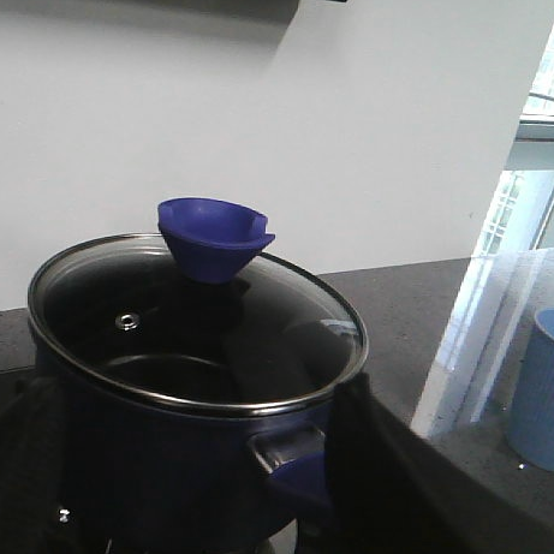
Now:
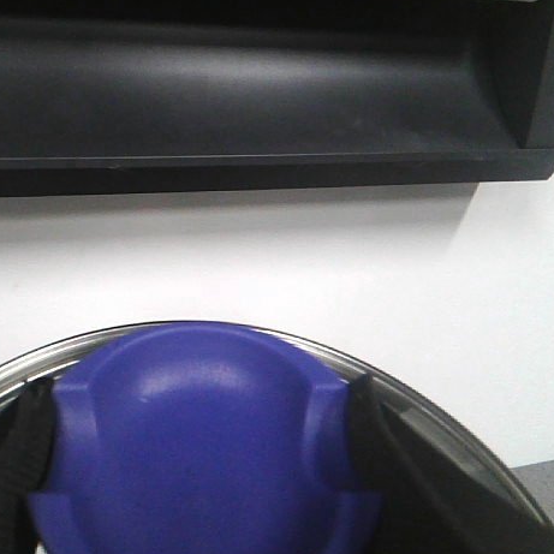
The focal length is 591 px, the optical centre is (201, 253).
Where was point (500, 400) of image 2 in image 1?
[299, 211]
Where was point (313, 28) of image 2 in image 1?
out of view
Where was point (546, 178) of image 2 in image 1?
[344, 0]
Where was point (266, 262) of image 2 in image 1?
[103, 53]
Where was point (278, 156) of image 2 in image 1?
out of view
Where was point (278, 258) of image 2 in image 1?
[114, 52]
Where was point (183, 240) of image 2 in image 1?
[21, 16]
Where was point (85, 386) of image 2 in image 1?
moved
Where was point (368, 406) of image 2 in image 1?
on the gripper
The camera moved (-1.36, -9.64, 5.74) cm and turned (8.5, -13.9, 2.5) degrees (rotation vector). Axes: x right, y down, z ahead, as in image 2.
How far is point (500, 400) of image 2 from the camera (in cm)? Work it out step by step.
Match in image 1: (299, 211)
Lens distortion: small
Corrected for the turn = (299, 211) rotated by (-8.5, 13.9, -2.5) degrees = (456, 292)
Parallax in y = 292 - 400 = -108 px
Pixels from centre = 292 - 253 = 39 px
Depth = (focal length * move down - pixels from centre * move ahead) / parallax = (591 * (-9.64) - 39 * 5.74) / (-108) = (-5697.24 - 223.86) / (-108) = -5921.1 / (-108) = 54.8 cm
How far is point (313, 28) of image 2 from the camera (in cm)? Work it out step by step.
Match in image 1: out of view, so can't triangulate
Depth by eye ~ 40.3 cm
